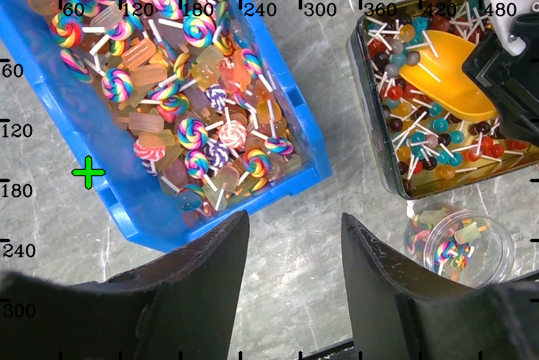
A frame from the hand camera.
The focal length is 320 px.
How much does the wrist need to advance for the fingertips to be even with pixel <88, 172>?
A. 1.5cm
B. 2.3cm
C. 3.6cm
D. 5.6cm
D

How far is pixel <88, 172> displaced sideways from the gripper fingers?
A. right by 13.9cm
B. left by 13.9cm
B

